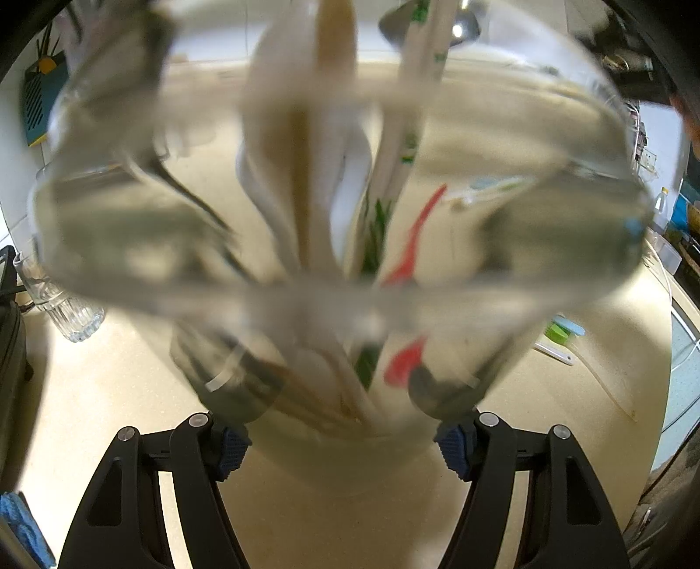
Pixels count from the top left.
- Depth to the point at (453,486), please. [centimeters] Spell it out.
- twelve centimetres
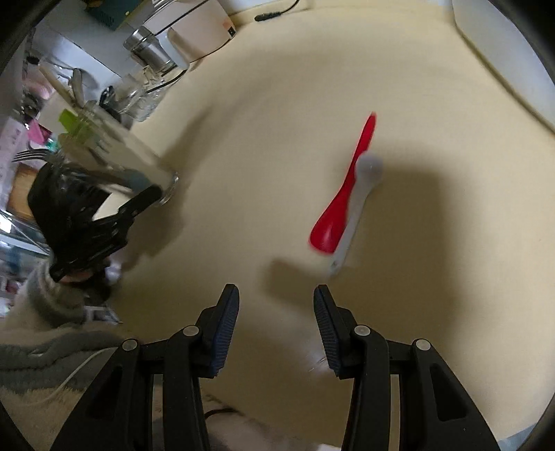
- Depth to the point at (368,175), please. [centimeters] Spell it out.
- fifteen centimetres
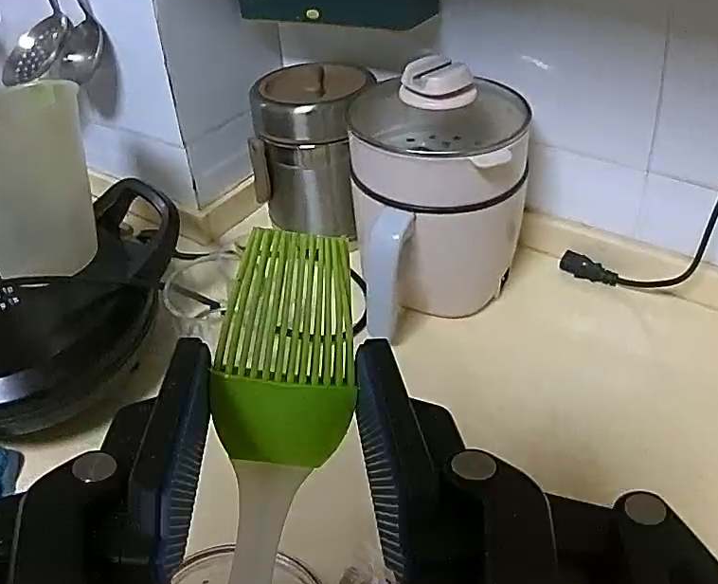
- Depth to the point at (396,258), please. [centimeters] Spell it out.
- forty-eight centimetres
